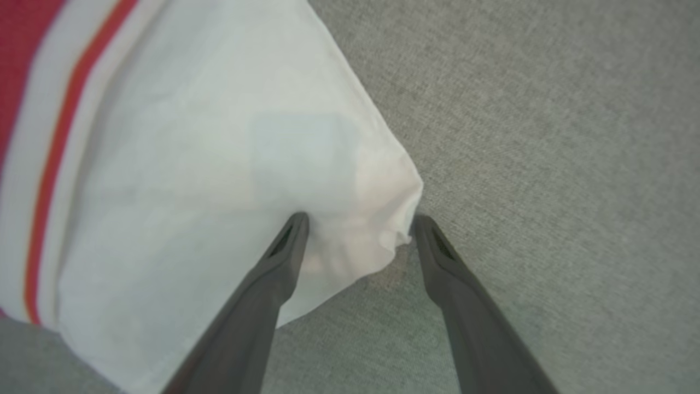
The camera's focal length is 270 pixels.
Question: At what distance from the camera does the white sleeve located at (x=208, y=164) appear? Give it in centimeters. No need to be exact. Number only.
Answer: 9

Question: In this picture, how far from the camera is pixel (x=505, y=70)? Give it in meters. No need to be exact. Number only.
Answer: 0.09

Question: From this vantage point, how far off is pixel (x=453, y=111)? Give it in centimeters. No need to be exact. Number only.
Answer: 9

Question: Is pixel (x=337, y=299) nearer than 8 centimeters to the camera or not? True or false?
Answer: False.

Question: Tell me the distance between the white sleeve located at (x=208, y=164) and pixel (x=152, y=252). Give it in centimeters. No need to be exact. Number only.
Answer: 4

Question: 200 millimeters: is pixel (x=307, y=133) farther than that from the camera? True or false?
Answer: False.

